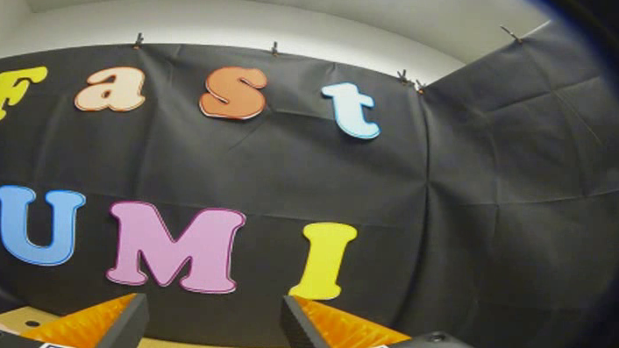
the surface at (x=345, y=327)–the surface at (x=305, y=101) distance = 81.6 centimeters
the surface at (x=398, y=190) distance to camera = 89.4 centimeters
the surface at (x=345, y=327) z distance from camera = 10.0 centimeters
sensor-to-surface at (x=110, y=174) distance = 59.8 centimeters
